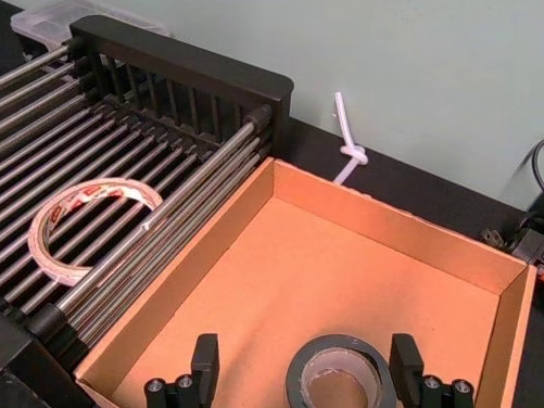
Prompt: Compute the depth of the brown box located at column 396, row 225 in camera coordinates. I need it in cm.
Response: 30.0 cm from the camera.

Prompt: Looking at this photo, what's the depth of the silver tape located at column 339, row 384? I need it in cm.
Response: 24.8 cm, roughly.

Prompt: Assess if point column 429, row 100 is at a larger distance from the camera than point column 367, row 380.
Response: Yep

Prompt: What's the z-distance of point column 122, row 252 from the camera? I need it in cm.
Response: 22.2 cm or so.

Prompt: If you measured straight from point column 367, row 380 to point column 122, row 252 with a ruler, what would you get? I need it in cm.
Response: Somewhere around 15.4 cm.

Prompt: How far is point column 273, row 224 from where the picture was taken? I need it in cm.
Response: Looks like 33.4 cm.

Prompt: Quick one: depth of point column 307, row 389? I need it in cm.
Response: Close to 23.8 cm.

